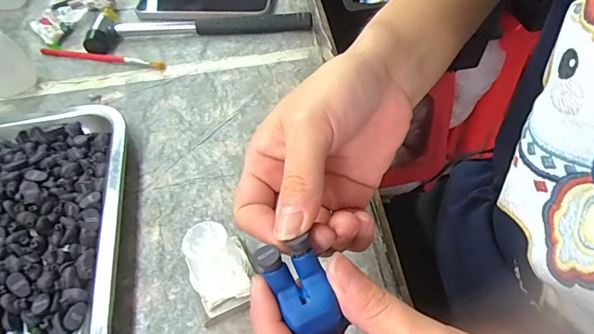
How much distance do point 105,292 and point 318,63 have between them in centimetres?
29.5

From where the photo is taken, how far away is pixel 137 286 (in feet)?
0.970

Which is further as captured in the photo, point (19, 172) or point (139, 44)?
point (139, 44)

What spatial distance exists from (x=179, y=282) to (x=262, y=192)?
12.5 cm

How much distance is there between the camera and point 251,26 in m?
0.482

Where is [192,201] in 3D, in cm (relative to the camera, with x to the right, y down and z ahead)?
(-8.2, 2.7, 34.1)

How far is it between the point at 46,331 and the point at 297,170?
206 mm

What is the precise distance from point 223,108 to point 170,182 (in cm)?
9.3

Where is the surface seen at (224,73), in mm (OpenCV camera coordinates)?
(-74, -97, 445)

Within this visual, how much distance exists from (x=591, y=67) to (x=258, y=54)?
0.330 m

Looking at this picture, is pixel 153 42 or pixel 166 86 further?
pixel 153 42

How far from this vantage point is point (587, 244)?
207 mm

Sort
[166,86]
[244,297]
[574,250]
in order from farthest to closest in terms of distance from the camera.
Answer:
[166,86] > [244,297] > [574,250]

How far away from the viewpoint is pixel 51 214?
328mm

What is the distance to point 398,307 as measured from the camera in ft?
0.554

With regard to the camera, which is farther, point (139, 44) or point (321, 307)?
point (139, 44)

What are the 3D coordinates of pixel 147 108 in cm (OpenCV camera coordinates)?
(-14.4, -5.6, 41.6)

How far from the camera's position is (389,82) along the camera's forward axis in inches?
8.51

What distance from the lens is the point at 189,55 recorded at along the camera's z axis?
0.467m

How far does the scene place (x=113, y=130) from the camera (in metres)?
0.374

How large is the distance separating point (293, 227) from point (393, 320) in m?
0.053

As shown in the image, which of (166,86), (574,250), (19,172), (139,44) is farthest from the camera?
(139,44)

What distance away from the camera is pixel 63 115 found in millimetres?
390
